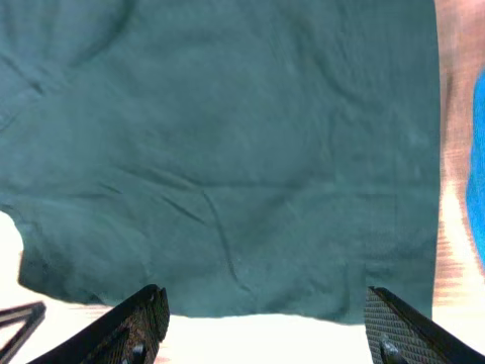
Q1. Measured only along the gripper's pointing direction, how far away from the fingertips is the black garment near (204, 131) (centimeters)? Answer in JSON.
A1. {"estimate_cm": 18.6}

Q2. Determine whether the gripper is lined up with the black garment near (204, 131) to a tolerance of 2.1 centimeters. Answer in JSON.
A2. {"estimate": false}

